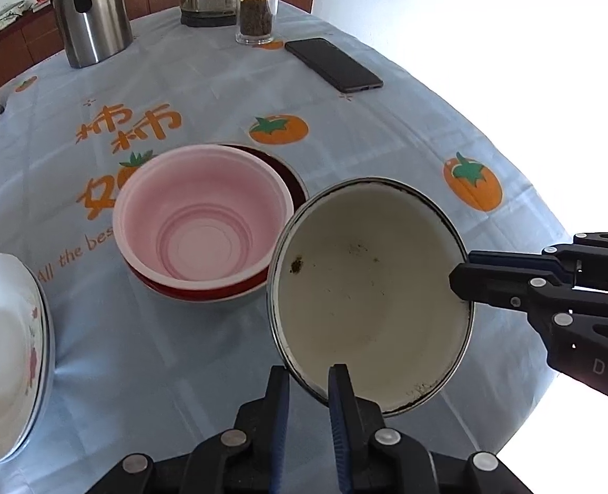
Check which of pixel (x=260, y=101) and pixel (x=386, y=220) is farther from the camera.
A. pixel (x=386, y=220)
B. pixel (x=260, y=101)
B
Which of these two is further from the camera: pixel (x=194, y=254), pixel (x=468, y=261)?
A. pixel (x=194, y=254)
B. pixel (x=468, y=261)
A
what is distance between pixel (x=386, y=220) and pixel (x=194, y=254)
A. 0.682m
B. 0.241m
C. 0.143m
D. 0.406m
C
